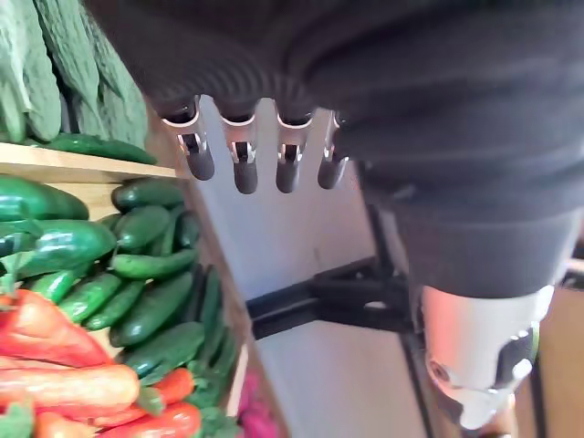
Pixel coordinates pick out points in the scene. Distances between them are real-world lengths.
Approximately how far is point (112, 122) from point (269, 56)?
42.9cm

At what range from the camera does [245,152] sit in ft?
0.501

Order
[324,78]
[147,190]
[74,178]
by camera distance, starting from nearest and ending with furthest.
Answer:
[324,78], [74,178], [147,190]

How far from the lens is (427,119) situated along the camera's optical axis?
55 millimetres

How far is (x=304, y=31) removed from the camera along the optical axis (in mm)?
52

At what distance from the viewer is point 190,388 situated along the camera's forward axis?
34.2 cm

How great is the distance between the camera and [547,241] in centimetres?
6.5

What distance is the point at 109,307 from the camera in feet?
0.966

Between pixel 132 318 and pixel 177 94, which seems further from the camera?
pixel 132 318

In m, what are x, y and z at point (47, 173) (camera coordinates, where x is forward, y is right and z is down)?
(0.242, -0.222, -0.048)

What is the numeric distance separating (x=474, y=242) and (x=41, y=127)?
0.329 m

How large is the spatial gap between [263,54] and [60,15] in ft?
1.182

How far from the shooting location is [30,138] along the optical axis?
0.782 ft

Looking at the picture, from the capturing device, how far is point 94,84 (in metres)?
0.307

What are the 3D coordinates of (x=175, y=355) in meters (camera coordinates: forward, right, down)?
(0.344, -0.154, 0.158)

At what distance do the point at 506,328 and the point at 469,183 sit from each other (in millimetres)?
65

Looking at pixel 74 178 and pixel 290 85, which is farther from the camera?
pixel 74 178
